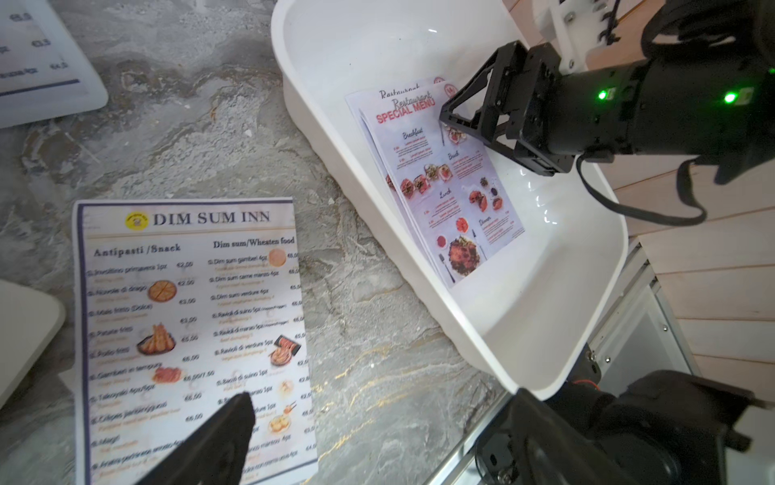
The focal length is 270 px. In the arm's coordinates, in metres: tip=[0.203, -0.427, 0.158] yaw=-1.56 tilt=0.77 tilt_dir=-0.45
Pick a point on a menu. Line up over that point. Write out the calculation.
Menu: at (189, 322)
Spot straight below the gripper: (313, 347)
Offset right in the picture ~ -0.087 m
Offset up in the picture ~ 0.021 m
Picture right, in the arm's axes = (cos(yaw), sin(yaw)) = (cos(-1.56), sin(-1.56)) = (0.011, -1.000)
Picture up, in the arm's axes = (-sin(yaw), cos(yaw)) = (1.000, 0.011)
Move = offset right * picture right + offset up * picture up = -0.087 * (0.011, -1.000) + 0.021 * (1.000, 0.011) = (0.020, 0.087) m
Target = tip + move = (0.203, -0.427) + (0.020, 0.087) = (0.223, -0.340) m
Distance to move = sqrt(0.020**2 + 0.087**2) = 0.089 m
Already lined up (within 0.02 m)? 0.089 >= 0.02, so no
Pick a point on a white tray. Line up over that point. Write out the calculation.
White tray: at (518, 315)
Spot straight below the gripper: (313, 347)
Offset right in the picture ~ 0.216 m
Offset up in the picture ~ 0.021 m
Picture right, in the arm's axes = (cos(yaw), sin(yaw)) = (cos(-1.56), sin(-1.56)) = (0.011, -1.000)
Picture up, in the arm's axes = (-sin(yaw), cos(yaw)) = (1.000, 0.011)
Move = offset right * picture right + offset up * picture up = 0.216 * (0.011, -1.000) + 0.021 * (1.000, 0.011) = (0.023, -0.216) m
Target = tip + move = (0.203, -0.427) + (0.023, -0.216) = (0.226, -0.643) m
Distance to move = sqrt(0.023**2 + (-0.216)**2) = 0.217 m
Already lined up (within 0.02 m)? 0.217 >= 0.02, so no
